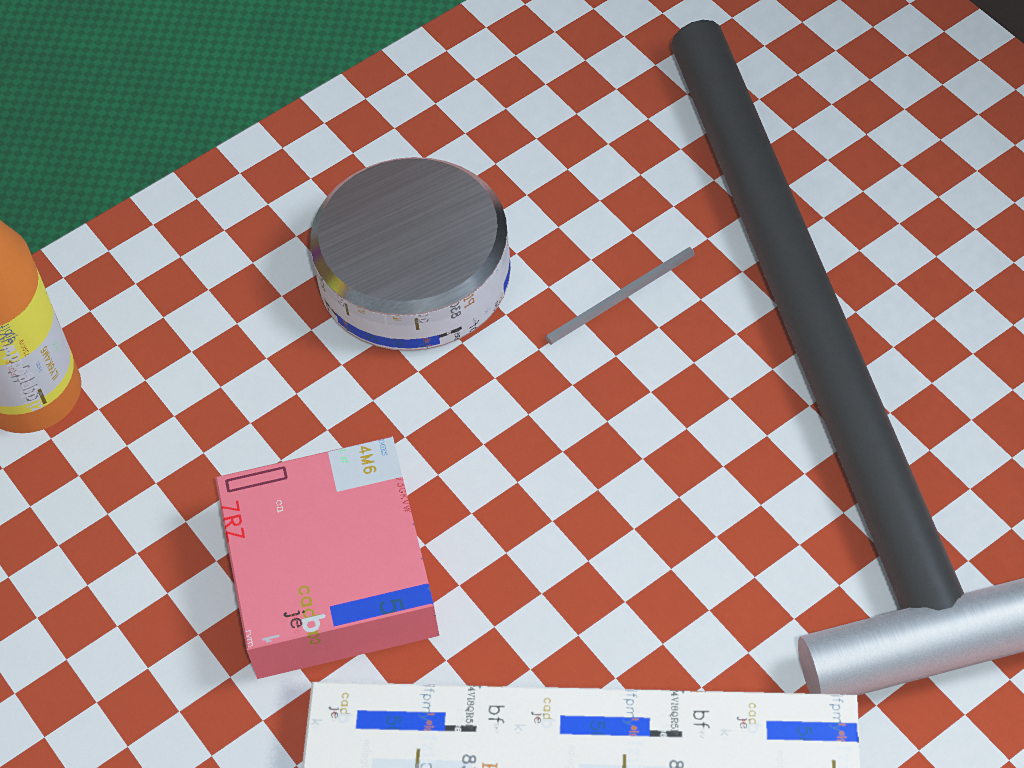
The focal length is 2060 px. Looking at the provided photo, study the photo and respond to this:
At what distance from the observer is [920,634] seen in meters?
0.775

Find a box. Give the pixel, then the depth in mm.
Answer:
(325,558), 805 mm

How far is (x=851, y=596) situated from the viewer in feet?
2.672

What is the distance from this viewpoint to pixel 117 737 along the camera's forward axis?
0.798 metres

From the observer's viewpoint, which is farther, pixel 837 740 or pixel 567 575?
pixel 567 575

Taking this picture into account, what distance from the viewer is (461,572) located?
0.830m

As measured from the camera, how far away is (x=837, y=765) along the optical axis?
22.37 inches

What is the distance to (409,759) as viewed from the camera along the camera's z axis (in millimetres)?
576

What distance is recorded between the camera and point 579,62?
0.977 metres

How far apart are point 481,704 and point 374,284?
0.317 metres

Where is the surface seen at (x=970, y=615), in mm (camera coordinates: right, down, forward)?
(173, 87, 778)

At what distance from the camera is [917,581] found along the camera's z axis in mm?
790

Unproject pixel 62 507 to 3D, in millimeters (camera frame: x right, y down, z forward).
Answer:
(-187, 51, 857)

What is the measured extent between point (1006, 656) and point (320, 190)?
14.53 inches

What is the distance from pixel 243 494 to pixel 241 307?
116mm

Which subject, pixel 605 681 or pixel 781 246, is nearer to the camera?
pixel 605 681

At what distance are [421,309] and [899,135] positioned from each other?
243 mm

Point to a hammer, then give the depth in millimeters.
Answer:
(850, 417), 832 millimeters

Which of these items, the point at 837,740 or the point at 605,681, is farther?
the point at 605,681
